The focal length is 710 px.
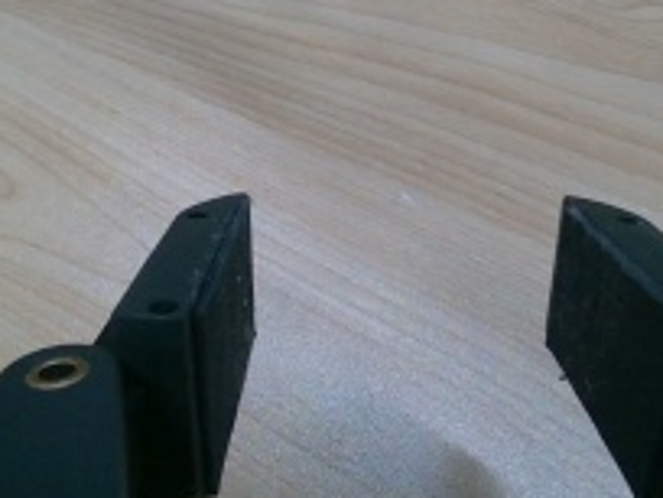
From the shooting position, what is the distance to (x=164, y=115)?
0.171 metres

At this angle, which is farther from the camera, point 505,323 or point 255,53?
point 255,53

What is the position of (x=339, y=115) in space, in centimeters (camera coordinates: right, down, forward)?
(0.2, -3.3, 17.3)

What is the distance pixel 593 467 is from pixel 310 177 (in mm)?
83

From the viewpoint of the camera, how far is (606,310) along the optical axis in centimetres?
9.0

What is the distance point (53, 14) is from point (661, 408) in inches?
7.17

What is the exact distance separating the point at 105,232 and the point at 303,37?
80 millimetres

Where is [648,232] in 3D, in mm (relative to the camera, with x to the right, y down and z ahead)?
(42, -2, 92)

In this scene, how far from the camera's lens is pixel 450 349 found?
13.5 centimetres

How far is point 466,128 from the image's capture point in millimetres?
173

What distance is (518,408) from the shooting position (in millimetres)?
129

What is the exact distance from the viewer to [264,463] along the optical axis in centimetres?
12.1

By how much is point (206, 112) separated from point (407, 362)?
0.266 ft

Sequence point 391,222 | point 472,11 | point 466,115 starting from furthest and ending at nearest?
point 472,11 > point 466,115 > point 391,222

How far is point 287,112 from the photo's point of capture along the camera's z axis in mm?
174

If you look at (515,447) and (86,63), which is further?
(86,63)

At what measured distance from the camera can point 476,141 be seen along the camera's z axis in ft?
0.558

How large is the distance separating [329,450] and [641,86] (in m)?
0.131

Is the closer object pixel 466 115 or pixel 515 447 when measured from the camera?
pixel 515 447

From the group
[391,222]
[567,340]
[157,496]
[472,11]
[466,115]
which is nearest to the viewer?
[157,496]

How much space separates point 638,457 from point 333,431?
56mm

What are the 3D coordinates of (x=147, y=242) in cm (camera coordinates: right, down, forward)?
(-3.8, -0.1, 14.8)

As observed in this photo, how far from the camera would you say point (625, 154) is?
170mm
